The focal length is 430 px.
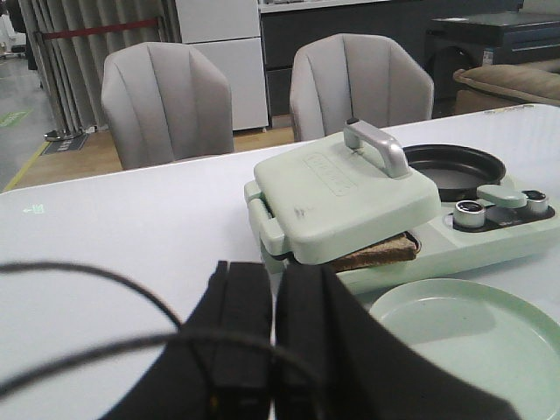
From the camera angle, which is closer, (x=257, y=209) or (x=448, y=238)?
(x=448, y=238)

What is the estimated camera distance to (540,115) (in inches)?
40.21

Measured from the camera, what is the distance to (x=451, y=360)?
39.6cm

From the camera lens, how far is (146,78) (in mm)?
1684

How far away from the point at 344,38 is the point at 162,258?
1.141 metres

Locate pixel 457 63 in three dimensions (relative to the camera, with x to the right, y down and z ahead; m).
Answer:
(0.889, -0.640, 2.178)

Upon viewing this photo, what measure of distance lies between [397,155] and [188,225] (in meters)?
0.355

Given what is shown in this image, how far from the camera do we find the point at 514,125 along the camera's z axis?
0.972 metres

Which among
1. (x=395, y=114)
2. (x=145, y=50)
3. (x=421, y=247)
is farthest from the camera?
(x=145, y=50)

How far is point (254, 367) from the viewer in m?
0.077

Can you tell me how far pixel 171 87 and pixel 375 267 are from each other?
1.472 m

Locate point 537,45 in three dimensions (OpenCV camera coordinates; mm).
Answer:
(1175, -661, 1978)

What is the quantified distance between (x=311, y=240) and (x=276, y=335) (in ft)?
1.070

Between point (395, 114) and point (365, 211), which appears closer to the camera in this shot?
point (365, 211)

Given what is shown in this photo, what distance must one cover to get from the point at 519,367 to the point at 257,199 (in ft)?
1.097

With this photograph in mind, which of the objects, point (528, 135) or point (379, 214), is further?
point (528, 135)

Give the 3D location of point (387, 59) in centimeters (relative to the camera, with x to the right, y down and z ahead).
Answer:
(35.8, -43.8, 144.8)

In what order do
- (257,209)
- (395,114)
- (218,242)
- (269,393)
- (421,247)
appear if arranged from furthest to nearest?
1. (395,114)
2. (218,242)
3. (257,209)
4. (421,247)
5. (269,393)

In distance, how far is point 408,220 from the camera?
0.436 meters

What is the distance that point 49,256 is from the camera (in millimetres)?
626

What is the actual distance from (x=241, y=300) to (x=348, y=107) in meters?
1.452

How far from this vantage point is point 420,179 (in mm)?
455

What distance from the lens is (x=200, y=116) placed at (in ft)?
5.788
